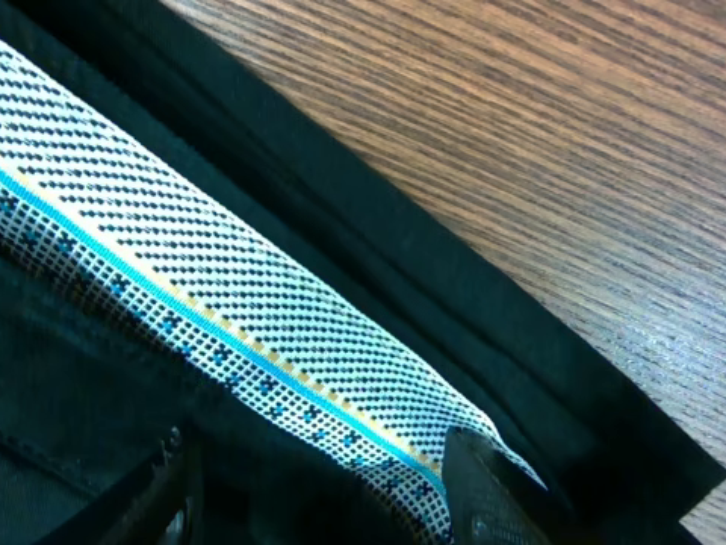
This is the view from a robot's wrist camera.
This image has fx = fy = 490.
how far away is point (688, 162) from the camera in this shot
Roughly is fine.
4 inches
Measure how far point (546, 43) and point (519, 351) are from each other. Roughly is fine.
2 inches
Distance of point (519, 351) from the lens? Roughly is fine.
4 inches
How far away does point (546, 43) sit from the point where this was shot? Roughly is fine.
4 inches
